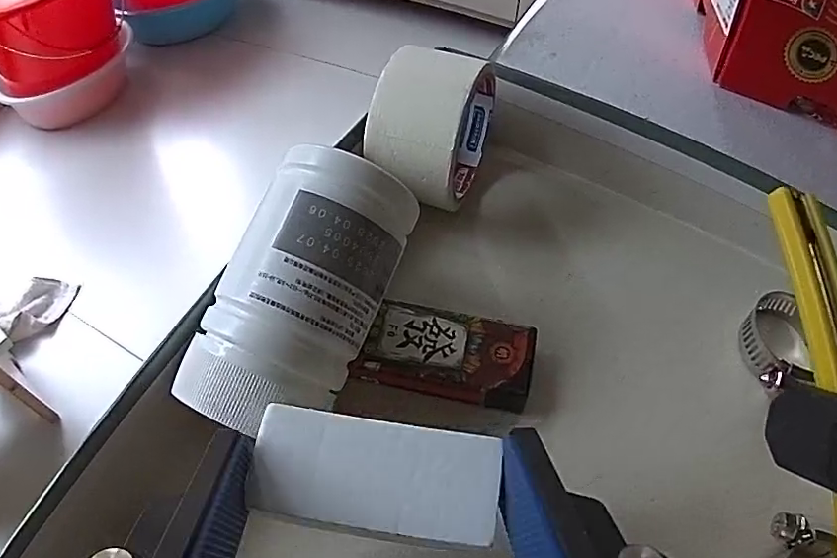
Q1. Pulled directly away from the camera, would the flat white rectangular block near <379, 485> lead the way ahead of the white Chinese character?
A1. no

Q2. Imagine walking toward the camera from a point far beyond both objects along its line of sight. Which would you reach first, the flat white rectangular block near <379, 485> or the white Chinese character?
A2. the white Chinese character

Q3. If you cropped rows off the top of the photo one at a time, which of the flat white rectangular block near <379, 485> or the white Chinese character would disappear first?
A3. the white Chinese character

